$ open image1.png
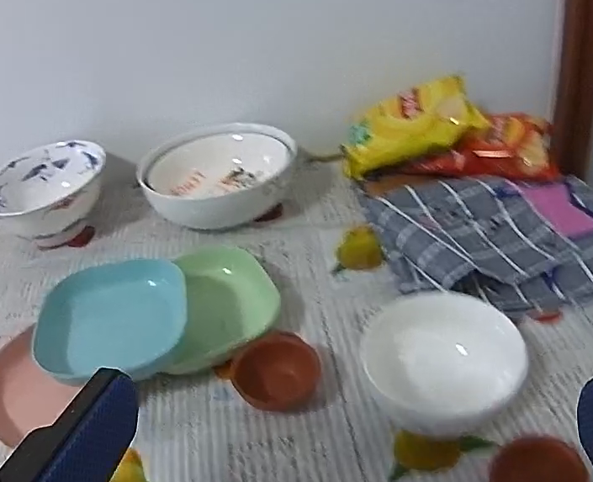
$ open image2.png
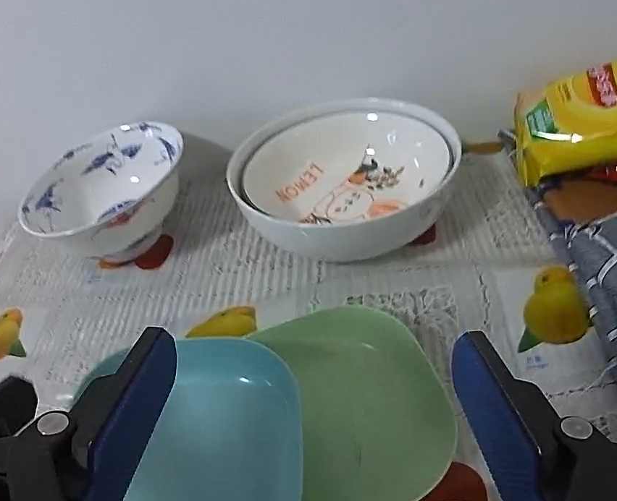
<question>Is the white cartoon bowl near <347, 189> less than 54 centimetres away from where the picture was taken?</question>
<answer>yes</answer>
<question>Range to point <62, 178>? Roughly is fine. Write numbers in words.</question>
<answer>forty-three centimetres</answer>
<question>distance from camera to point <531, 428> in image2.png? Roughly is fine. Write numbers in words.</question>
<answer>seven centimetres</answer>
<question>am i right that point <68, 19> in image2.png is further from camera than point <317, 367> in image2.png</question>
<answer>yes</answer>
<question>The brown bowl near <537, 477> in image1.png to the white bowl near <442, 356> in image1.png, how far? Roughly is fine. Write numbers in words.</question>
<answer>thirteen centimetres</answer>
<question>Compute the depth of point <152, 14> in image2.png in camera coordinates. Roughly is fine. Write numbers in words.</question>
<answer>thirty-eight centimetres</answer>
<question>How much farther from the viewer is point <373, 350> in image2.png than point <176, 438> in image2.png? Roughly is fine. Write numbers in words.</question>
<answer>five centimetres</answer>
